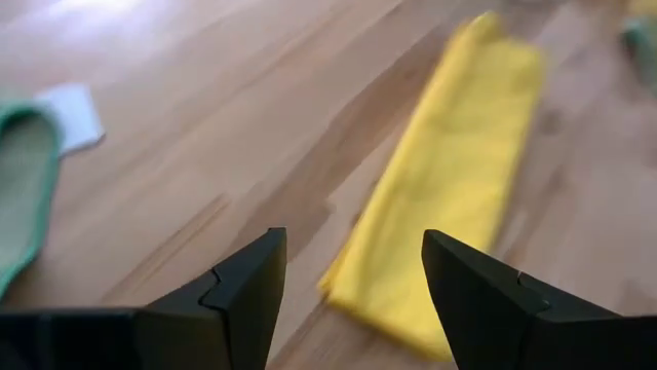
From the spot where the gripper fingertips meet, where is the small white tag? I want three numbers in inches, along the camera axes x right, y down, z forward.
(-7.5, -3.1, 4.5)
